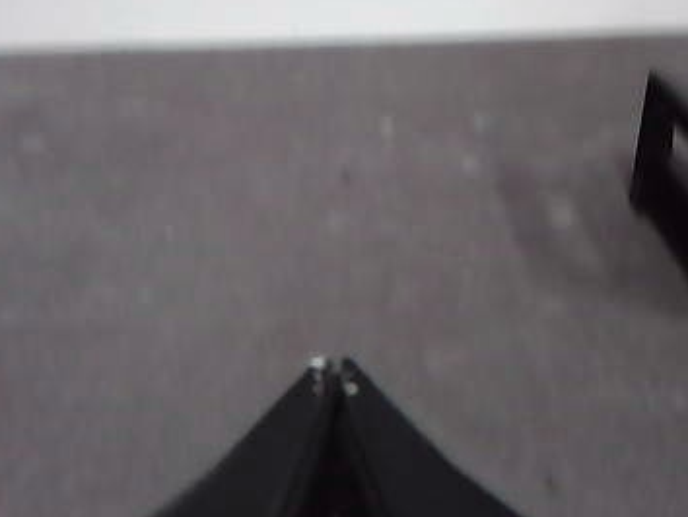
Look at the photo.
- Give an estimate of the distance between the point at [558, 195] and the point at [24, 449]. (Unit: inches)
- 12.7 in
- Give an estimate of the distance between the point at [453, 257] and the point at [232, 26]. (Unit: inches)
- 15.8 in
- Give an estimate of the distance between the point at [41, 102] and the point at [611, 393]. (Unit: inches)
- 19.0 in
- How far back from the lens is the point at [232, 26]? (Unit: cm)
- 76.6 cm
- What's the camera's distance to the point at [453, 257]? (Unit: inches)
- 18.1 in
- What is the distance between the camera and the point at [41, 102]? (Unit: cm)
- 66.5 cm
